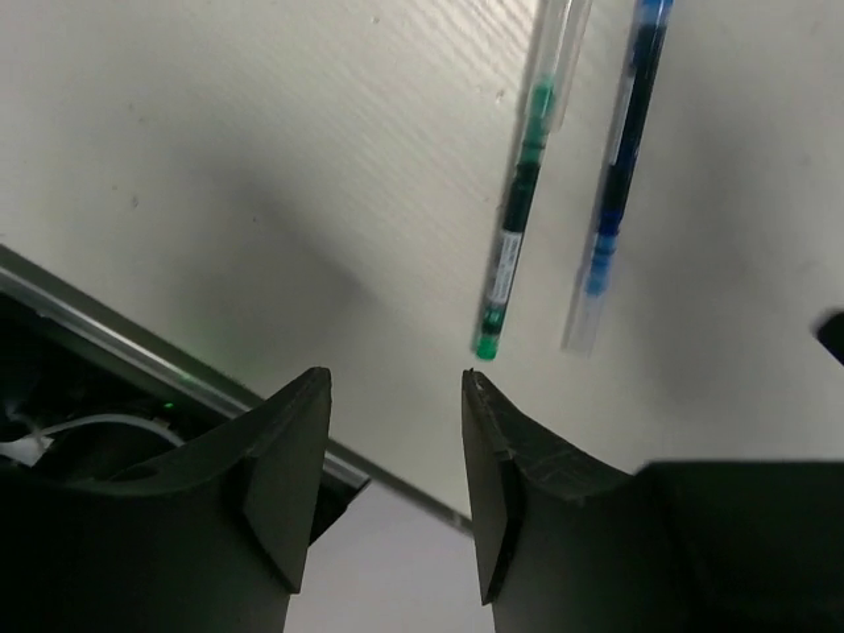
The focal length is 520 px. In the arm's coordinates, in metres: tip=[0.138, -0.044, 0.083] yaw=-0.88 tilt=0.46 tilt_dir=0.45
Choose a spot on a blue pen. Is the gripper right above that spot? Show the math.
Blue pen: at (642, 32)
Going straight down, the gripper lands at: (379, 283)
Offset right in the picture: about 0.094 m
Offset up in the picture: about 0.093 m
Picture right, in the arm's axes = (cos(yaw), sin(yaw)) = (cos(-0.88), sin(-0.88)) = (0.637, -0.771)
Picture up, in the arm's axes = (-sin(yaw), cos(yaw)) = (0.771, 0.637)
Move = offset right * picture right + offset up * picture up = 0.094 * (0.637, -0.771) + 0.093 * (0.771, 0.637) = (0.132, -0.013) m
Goal = tip + move = (0.138, -0.044) + (0.132, -0.013) = (0.270, -0.057) m
Length of the move = sqrt(0.132^2 + (-0.013)^2) = 0.133 m
Lined up (within 0.02 m)? 0.133 >= 0.02, so no
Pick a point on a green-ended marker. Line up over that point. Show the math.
Green-ended marker: at (561, 25)
Going straight down, the gripper lands at: (379, 283)
Offset right in the picture: about 0.066 m
Offset up in the picture: about 0.095 m
Picture right, in the arm's axes = (cos(yaw), sin(yaw)) = (cos(-0.88), sin(-0.88)) = (0.637, -0.771)
Picture up, in the arm's axes = (-sin(yaw), cos(yaw)) = (0.771, 0.637)
Move = offset right * picture right + offset up * picture up = 0.066 * (0.637, -0.771) + 0.095 * (0.771, 0.637) = (0.115, 0.010) m
Goal = tip + move = (0.138, -0.044) + (0.115, 0.010) = (0.253, -0.034) m
Length of the move = sqrt(0.115^2 + 0.010^2) = 0.115 m
Lined up to begin with (within 0.02 m)? 0.115 >= 0.02, so no
